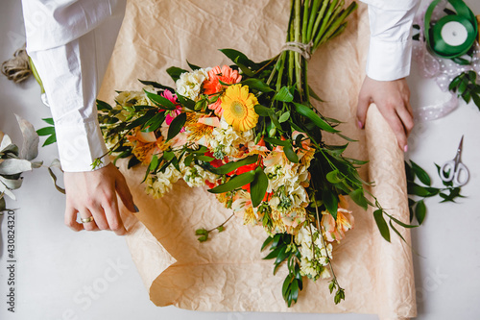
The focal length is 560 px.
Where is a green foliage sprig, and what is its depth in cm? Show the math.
Pixel: (425, 190)
Edges: (405, 173), (454, 201)
Span in the image = √((454 - 405)² + (201 - 173)²) = 56 px
True span ≈ 10.1 cm
Distance = focal length · true span / span in the image = 560 · 10.1 / 56 = 101.0 cm
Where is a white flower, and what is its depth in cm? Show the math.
Pixel: (313, 253)
Edges: (305, 225), (320, 277)
Span in the image = √((320 - 305)² + (277 - 225)²) = 54 px
True span ≈ 8.3 cm
Distance = focal length · true span / span in the image = 560 · 8.3 / 54 = 86.1 cm
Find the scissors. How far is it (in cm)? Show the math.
Pixel: (455, 169)
Edges: (453, 184), (462, 135)
Span in the image = √((462 - 453)² + (184 - 135)²) = 50 px
True span ≈ 9.0 cm
Distance = focal length · true span / span in the image = 560 · 9.0 / 50 = 100.8 cm
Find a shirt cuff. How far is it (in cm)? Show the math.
Pixel: (81, 146)
Edges: (59, 123), (101, 167)
Span in the image = √((101 - 59)² + (167 - 123)²) = 61 px
True span ≈ 8.9 cm
Distance = focal length · true span / span in the image = 560 · 8.9 / 61 = 81.7 cm
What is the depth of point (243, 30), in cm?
101.4
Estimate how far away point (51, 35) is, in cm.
74.9
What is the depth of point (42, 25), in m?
0.741
